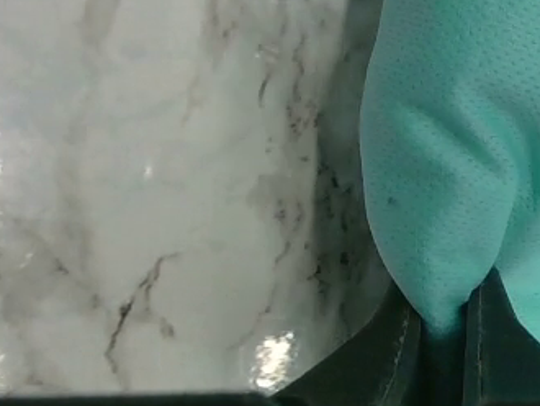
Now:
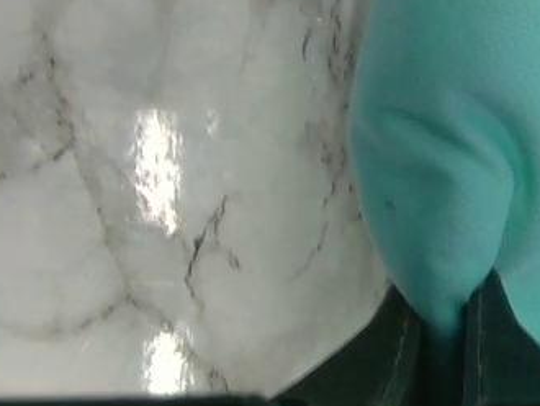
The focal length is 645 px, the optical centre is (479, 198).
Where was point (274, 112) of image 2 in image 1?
[222, 163]
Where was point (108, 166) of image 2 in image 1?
[12, 223]
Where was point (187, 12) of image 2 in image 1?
[122, 47]
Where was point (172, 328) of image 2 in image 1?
out of view
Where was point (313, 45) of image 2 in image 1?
[271, 90]
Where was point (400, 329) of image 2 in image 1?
on the gripper
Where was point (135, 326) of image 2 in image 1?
out of view
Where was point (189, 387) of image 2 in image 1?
out of view
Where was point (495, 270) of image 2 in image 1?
on the gripper
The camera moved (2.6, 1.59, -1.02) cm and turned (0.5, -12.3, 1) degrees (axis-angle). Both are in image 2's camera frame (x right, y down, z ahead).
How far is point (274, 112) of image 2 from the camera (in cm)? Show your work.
Same point in image 1: (222, 163)
Lens distortion: small
Without the rotation = (222, 163) rotated by (-0.5, 12.3, -1) degrees = (372, 174)
Disparity in x = 372 - 274 = 98 px
Pixels from centre = 372 - 479 = -107 px
Depth = (focal length * move right - pixels from centre * move ahead) / disparity = (645 * 2.6 - (-107) * (-1.02)) / 98 = (1677 - 109.14) / 98 = 1567.86 / 98 = 16.0 cm
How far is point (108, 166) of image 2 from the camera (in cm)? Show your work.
Same point in image 1: (12, 223)
Lens distortion: too large to triangulate
Depth ~ 15.8 cm
